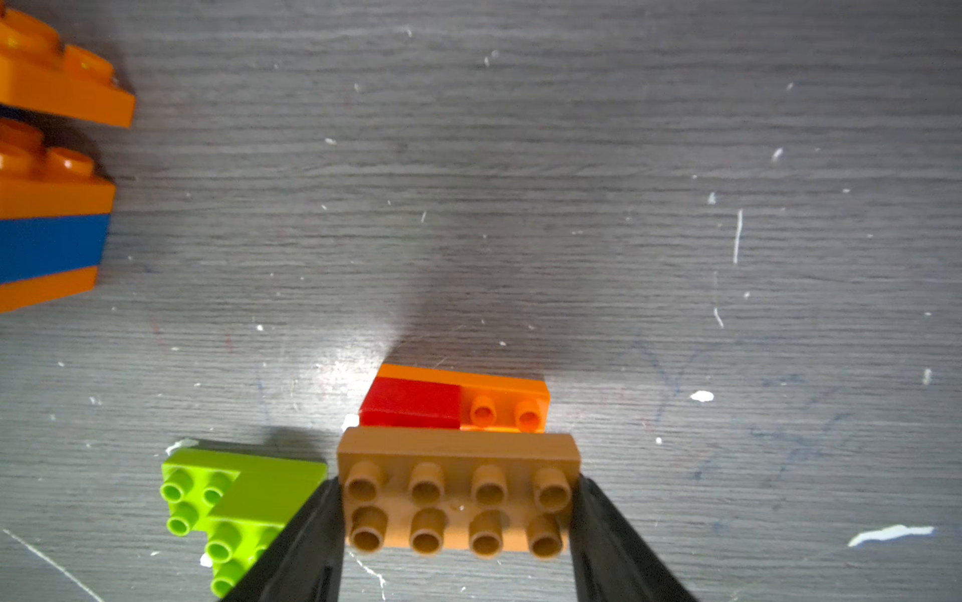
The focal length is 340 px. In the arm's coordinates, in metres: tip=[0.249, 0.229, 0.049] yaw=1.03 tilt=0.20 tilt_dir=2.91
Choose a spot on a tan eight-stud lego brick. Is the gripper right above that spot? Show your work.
Tan eight-stud lego brick: pixel (457, 495)
Going straight down, the gripper lands at: (469, 495)
Gap right in the image ≈ -0.004 m
Gap up in the image ≈ 0.006 m
Image right, in the arm's axes = (cos(yaw), sin(yaw)) = (cos(1.03), sin(1.03)) = (0.515, 0.857)
Image up, in the arm's axes = (-sin(yaw), cos(yaw)) = (-0.857, 0.515)
Move = gap right · image right + gap up · image up = -0.004 · (0.515, 0.857) + 0.006 · (-0.857, 0.515) = (-0.007, 0.000) m
Goal = tip + move = (0.249, 0.229) + (-0.007, 0.000) = (0.242, 0.229) m
Distance to move = √((-0.007)² + 0.000²) = 0.007 m
Lined up (within 0.02 m)? 0.007 < 0.02, so yes
